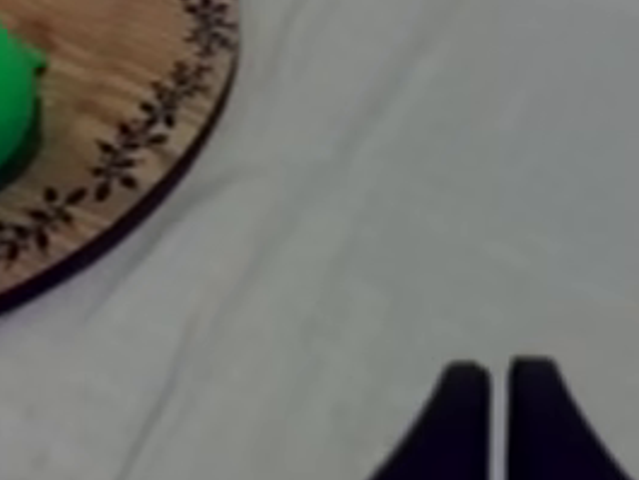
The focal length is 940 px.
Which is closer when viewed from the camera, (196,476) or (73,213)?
(196,476)

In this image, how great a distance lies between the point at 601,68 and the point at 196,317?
223 mm

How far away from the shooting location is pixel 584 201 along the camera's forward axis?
0.360 meters

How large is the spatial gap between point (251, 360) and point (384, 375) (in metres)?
0.044

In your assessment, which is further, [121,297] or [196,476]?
[121,297]

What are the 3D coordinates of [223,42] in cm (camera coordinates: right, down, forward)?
(-4.2, -8.3, 39.2)

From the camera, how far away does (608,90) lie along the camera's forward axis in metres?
0.403

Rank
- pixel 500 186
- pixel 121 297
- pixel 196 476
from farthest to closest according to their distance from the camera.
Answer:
pixel 500 186
pixel 121 297
pixel 196 476

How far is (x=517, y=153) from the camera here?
375 mm

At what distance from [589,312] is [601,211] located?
50 millimetres

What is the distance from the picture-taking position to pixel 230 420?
0.292 m

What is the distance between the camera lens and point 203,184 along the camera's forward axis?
355mm

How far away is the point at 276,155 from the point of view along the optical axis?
367mm

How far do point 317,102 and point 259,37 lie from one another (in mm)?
48

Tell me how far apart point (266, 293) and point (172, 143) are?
7.2 centimetres

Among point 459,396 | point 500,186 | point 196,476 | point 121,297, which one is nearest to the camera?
point 459,396

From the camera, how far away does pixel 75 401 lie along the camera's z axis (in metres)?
0.293

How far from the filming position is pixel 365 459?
0.284 m

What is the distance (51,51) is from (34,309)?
13.0 cm

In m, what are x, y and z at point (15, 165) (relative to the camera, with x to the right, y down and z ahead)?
(-0.117, -0.027, 0.346)

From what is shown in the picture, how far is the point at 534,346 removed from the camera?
31.7 centimetres

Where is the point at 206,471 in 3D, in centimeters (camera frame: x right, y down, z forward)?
(-3.6, 7.0, 28.1)
